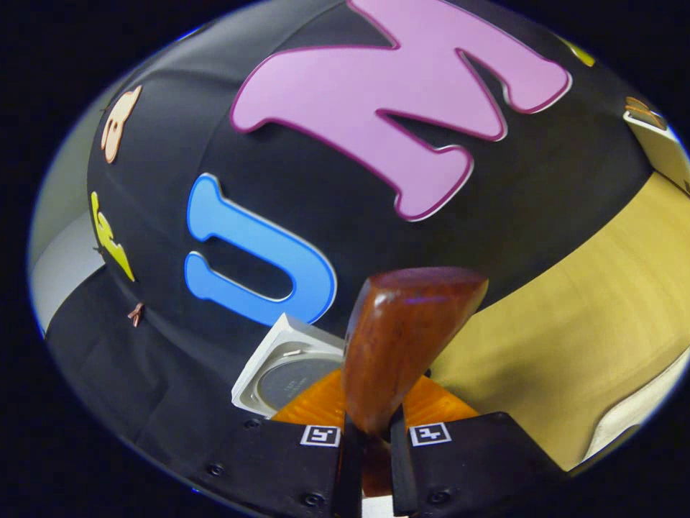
Query: How far into the scene is the point at (500, 239), counting from the camera, in millimeters?
Result: 300
Query: How far into the scene is the point at (228, 288), counting from the camera, in millimeters?
Result: 408
Query: How far into the scene is the point at (334, 217), counting from the camera, in millimeters?
Result: 296
Query: How far into the scene is the point at (235, 180), counting from the camera, in millimeters?
Result: 270
Query: How far into the scene is the point at (507, 112), counting from the camera, in millimeters?
Result: 164
